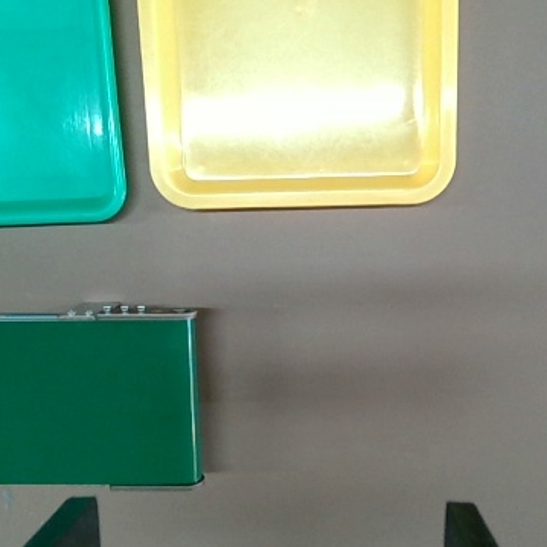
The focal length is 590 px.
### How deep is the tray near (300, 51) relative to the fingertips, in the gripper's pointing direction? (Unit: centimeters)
It's 38.1 centimeters.

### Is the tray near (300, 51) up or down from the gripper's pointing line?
It's up in the gripper's frame.

